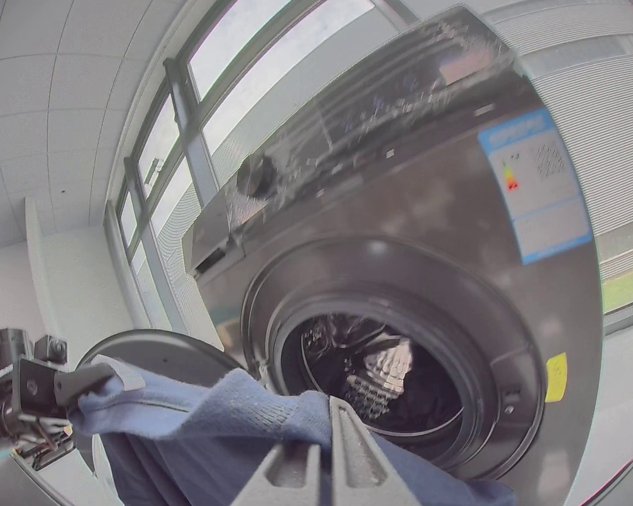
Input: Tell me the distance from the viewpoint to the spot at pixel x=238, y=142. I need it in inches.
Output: 54.7
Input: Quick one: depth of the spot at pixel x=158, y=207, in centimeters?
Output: 218.0
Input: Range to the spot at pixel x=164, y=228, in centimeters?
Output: 216.4
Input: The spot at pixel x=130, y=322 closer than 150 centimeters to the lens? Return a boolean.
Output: False
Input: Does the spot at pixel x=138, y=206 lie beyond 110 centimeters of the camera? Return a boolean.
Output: True
